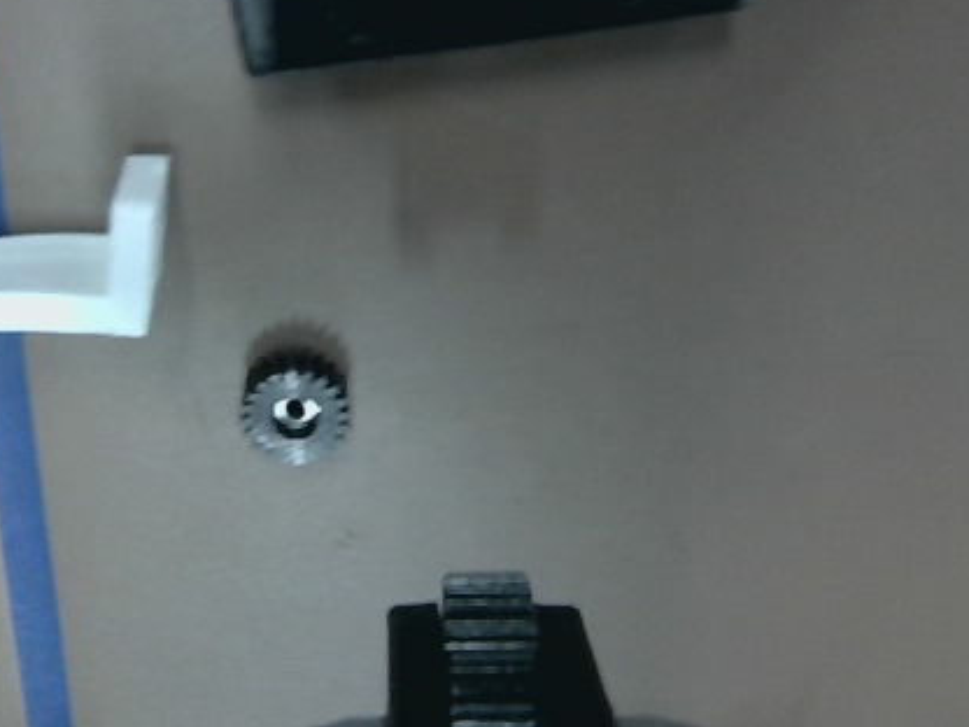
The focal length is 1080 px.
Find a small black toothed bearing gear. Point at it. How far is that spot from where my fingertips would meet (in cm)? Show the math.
Where the fingertips would meet: at (483, 673), depth ~ 16.0 cm
Small black toothed bearing gear: at (296, 411), depth ~ 20.7 cm
Ahead = object depth - fingertip depth = 20.7 - 16.0 = 4.7 cm
Right of the fingertips ~ -3.2 cm
Down from the fingertips ~ -3.3 cm
Total distance = sqrt(ahead**2 + right**2 + down**2) = sqrt(4.7**2 + (-3.2)**2 + (-3.3)**2) = 6.6 cm
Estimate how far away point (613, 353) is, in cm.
21.0
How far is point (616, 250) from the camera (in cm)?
20.3
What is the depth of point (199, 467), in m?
0.212
